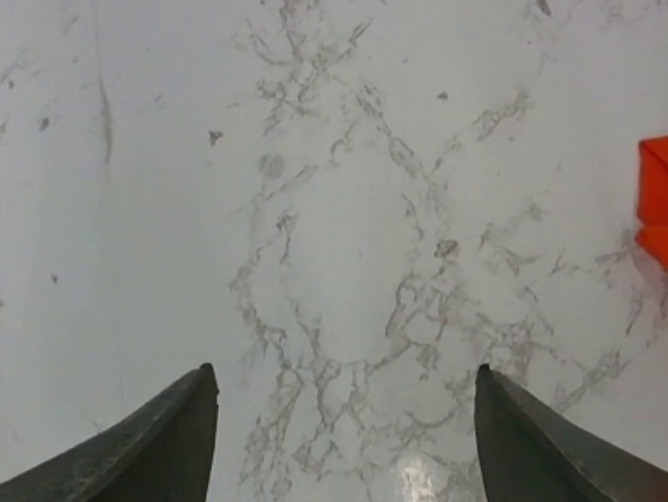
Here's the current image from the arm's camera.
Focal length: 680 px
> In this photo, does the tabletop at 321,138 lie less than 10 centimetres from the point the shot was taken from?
Nope.
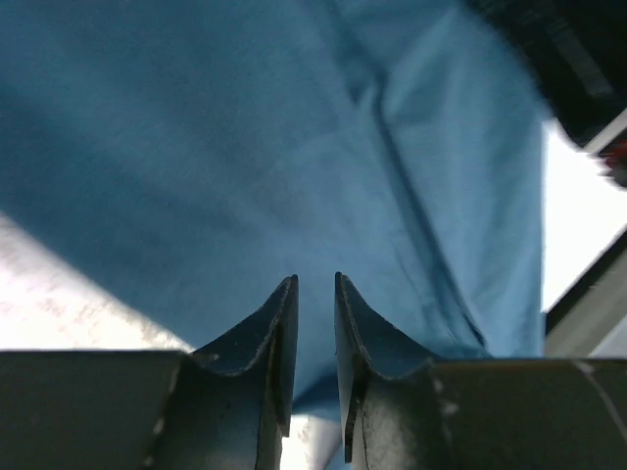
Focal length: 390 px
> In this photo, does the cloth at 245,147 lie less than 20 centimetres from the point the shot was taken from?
Yep.
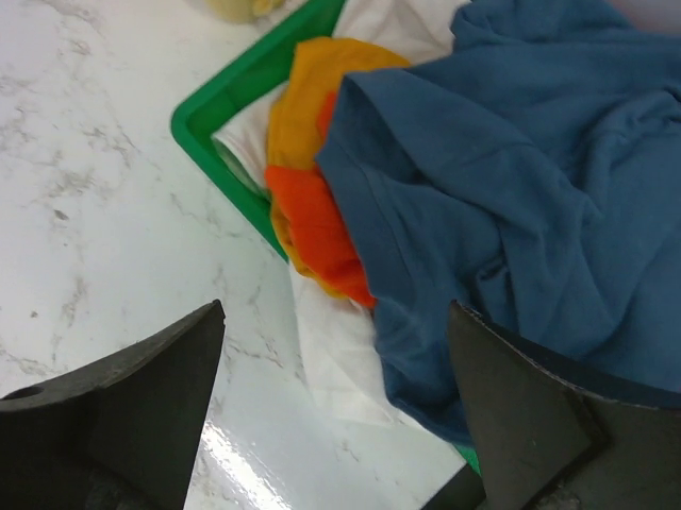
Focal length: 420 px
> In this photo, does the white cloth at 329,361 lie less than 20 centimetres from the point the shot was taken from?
Nope.
